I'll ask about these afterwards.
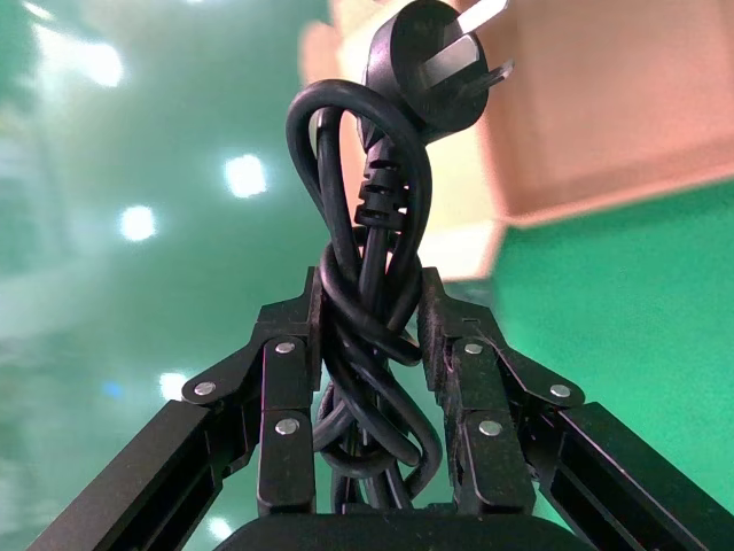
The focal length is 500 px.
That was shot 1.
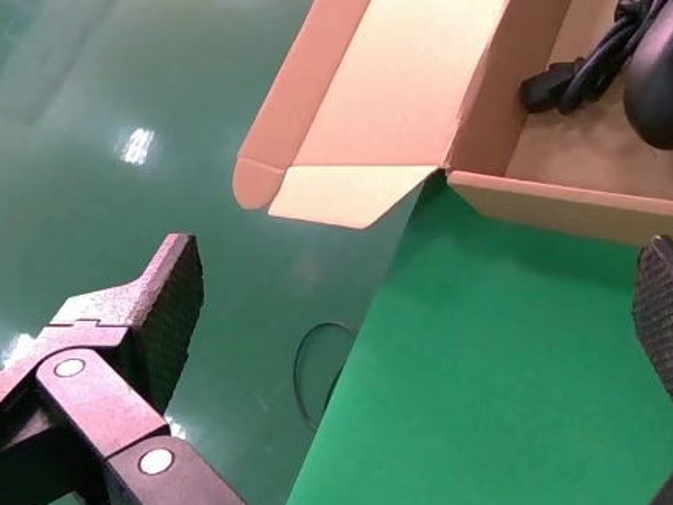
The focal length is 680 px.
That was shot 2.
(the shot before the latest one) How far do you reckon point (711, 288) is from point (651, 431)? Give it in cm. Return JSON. {"value_cm": 13.6}
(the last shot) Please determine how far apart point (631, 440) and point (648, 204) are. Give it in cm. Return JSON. {"value_cm": 10.9}
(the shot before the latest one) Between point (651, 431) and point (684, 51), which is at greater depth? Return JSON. {"value": "point (651, 431)"}
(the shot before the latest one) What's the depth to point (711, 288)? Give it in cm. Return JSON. {"value_cm": 40.3}
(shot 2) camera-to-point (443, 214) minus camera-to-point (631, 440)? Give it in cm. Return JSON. {"value_cm": 11.0}
